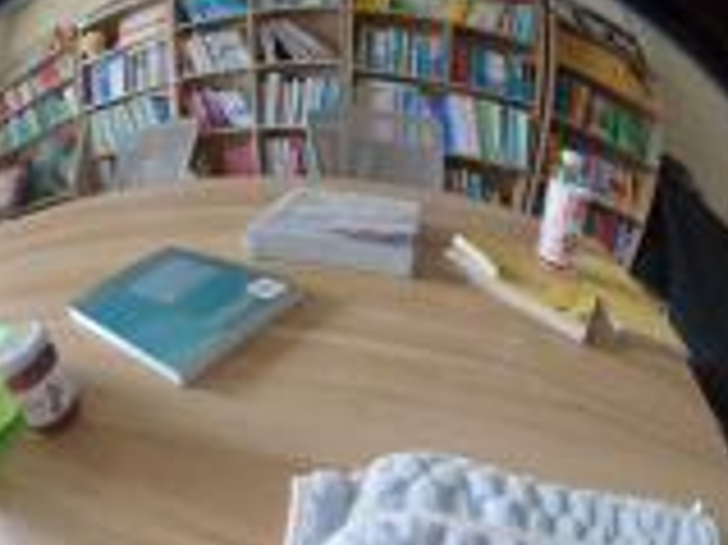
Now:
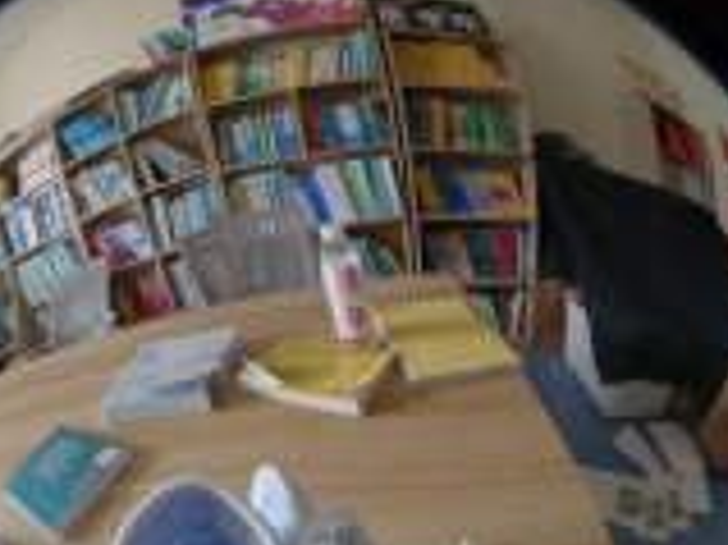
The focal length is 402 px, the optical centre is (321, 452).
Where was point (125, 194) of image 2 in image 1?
[239, 63]
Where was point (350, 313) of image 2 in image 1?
[565, 239]
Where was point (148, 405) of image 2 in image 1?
[324, 245]
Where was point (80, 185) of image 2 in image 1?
[188, 47]
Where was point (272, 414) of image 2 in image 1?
[479, 304]
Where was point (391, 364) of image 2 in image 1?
[595, 304]
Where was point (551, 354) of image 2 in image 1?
hidden
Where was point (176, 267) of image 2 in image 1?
[272, 145]
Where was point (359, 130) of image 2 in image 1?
[504, 80]
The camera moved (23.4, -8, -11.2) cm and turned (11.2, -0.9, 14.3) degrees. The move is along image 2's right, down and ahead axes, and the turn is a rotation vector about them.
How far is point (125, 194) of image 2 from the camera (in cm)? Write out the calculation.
Same point in image 1: (239, 63)
Lens distortion: too large to triangulate
Depth ≈ 148.4 cm
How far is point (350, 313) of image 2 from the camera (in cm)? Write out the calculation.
Same point in image 1: (565, 239)
Lens distortion: too large to triangulate
Depth ≈ 59.3 cm
